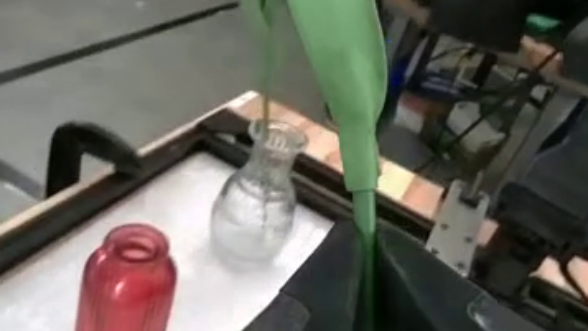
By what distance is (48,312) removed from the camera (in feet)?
1.312

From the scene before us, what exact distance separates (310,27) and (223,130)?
0.546m

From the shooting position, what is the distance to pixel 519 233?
0.517 m

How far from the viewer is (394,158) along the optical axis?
2.086m

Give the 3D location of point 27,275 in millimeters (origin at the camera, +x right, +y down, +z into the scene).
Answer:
(-205, 85, 419)

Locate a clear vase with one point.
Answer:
(256, 195)

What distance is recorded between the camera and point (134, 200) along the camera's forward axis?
522mm

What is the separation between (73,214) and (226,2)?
3.426 m

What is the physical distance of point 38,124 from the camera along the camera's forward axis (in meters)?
1.991

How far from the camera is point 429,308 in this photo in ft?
0.228

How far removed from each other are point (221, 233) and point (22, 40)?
238.1 centimetres

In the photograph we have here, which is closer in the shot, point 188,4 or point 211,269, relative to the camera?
point 211,269

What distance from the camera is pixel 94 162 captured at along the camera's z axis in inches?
20.82

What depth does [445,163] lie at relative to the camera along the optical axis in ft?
6.646

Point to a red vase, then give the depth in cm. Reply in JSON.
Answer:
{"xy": [129, 290], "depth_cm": 29.4}

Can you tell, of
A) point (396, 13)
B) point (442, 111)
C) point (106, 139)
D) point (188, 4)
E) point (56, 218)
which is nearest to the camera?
point (56, 218)

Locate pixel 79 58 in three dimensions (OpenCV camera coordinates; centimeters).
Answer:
(-98.0, -49.2, 248.0)

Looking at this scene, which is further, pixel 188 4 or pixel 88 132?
pixel 188 4

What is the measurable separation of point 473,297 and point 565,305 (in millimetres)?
563
